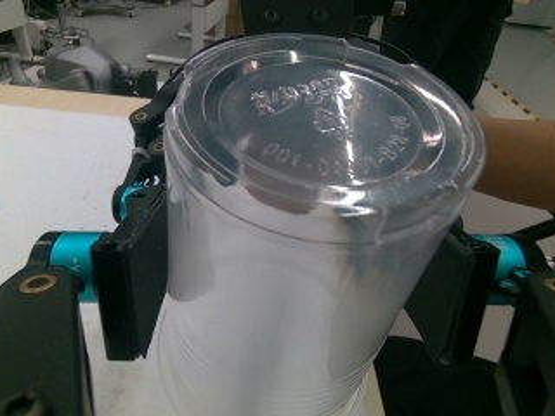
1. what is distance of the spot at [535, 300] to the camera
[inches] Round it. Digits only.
3
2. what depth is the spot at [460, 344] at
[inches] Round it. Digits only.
3
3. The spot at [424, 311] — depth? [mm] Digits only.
97
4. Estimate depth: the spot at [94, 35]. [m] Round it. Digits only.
2.81
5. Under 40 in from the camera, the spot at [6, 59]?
no
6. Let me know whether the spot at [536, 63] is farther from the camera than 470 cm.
no
